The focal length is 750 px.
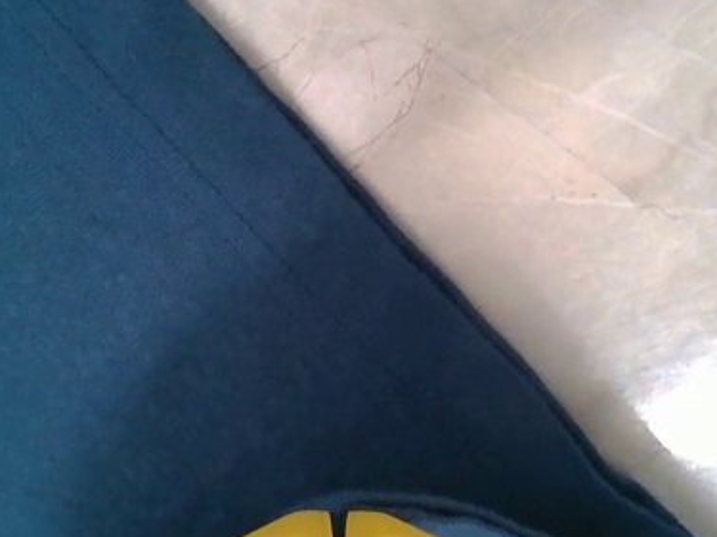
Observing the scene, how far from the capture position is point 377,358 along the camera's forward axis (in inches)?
5.39

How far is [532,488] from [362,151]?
0.221 feet

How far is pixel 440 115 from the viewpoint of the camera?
118 millimetres

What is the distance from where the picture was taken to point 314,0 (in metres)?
0.11

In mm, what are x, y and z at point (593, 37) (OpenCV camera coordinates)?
(33, -33, 107)

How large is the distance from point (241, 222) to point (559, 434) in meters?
0.07

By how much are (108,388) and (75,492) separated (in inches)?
1.22

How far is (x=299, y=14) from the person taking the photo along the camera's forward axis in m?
0.12

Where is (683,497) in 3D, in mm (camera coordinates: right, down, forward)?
(59, 42, 139)

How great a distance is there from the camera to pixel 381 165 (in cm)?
12.4

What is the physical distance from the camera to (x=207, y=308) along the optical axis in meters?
0.14

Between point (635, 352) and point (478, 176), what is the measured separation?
40 mm

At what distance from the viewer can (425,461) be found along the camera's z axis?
0.14 meters

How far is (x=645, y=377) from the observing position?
0.425 ft

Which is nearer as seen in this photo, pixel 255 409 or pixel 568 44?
pixel 568 44

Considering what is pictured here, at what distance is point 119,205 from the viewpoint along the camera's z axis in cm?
13.7

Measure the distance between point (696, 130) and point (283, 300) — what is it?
0.239ft

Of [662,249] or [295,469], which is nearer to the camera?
[662,249]

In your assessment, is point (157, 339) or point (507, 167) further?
point (157, 339)

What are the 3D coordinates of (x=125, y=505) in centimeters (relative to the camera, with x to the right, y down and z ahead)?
(-5.2, 5.3, 16.4)

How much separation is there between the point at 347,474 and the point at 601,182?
0.07 m
